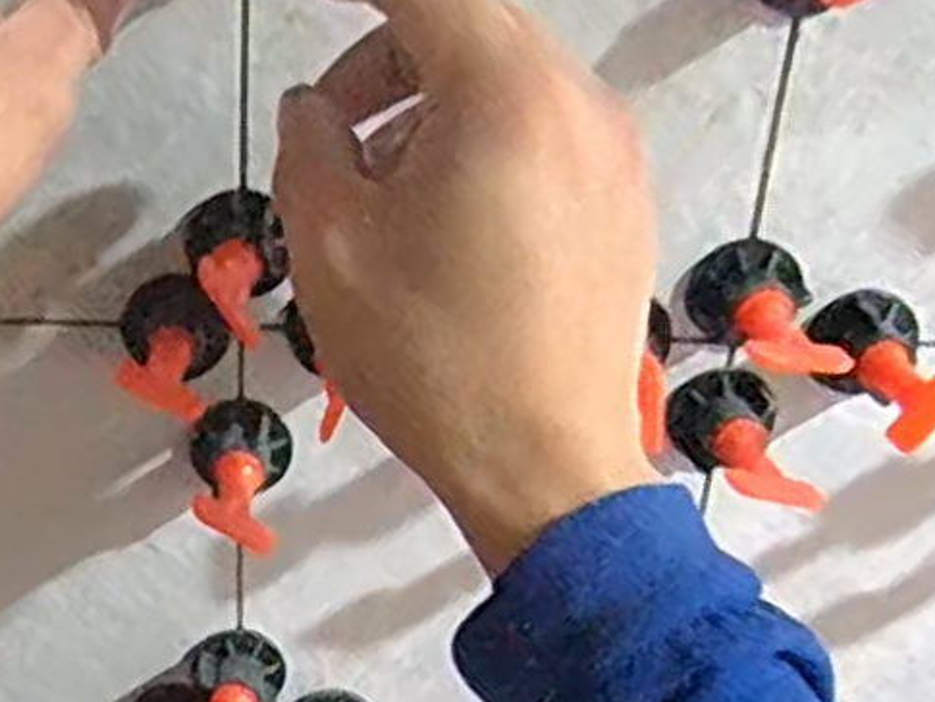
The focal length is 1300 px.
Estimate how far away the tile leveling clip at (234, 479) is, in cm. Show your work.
Opposite edges: (244, 396), (244, 550)
Actual span ≈ 4.6 cm
Apparent span = 550 - 396 = 154 px
Depth = focal length × actual span / apparent span = 1300 × 4.6 / 154 = 38.8 cm
